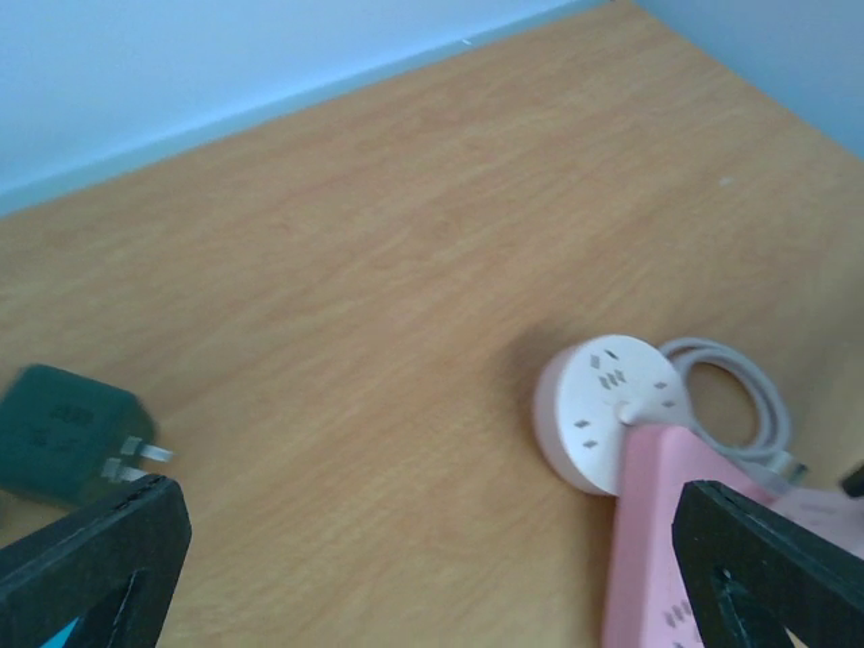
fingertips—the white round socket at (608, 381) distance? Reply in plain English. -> That's about 25.8 centimetres.
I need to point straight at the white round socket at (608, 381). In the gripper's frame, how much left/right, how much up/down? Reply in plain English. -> Shift 10.8 centimetres to the right and 10.5 centimetres down.
